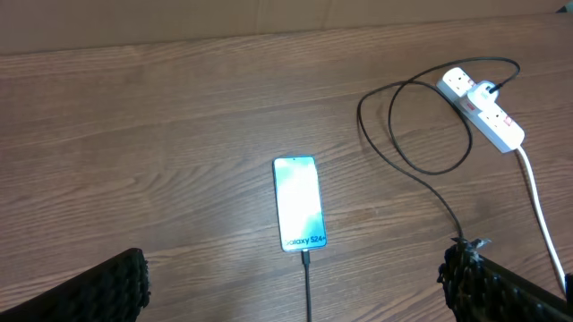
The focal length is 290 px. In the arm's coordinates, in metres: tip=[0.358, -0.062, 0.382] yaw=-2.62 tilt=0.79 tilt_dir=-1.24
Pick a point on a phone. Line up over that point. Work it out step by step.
Phone: at (299, 204)
Spot straight below the gripper: (239, 258)
Gap right in the picture ≈ 0.093 m
Gap up in the picture ≈ 0.088 m
Picture right, in the arm's axes = (cos(yaw), sin(yaw)) = (cos(-2.62), sin(-2.62)) = (-0.867, -0.498)
Picture up, in the arm's axes = (-sin(yaw), cos(yaw)) = (0.498, -0.867)
Move = gap right * picture right + gap up * picture up = 0.093 * (-0.867, -0.498) + 0.088 * (0.498, -0.867) = (-0.037, -0.123) m
Target = tip + move = (0.358, -0.062) + (-0.037, -0.123) = (0.321, -0.185) m
Distance to move = sqrt((-0.037)^2 + (-0.123)^2) = 0.128 m
Already lined up (within 0.02 m)? 0.128 >= 0.02, so no
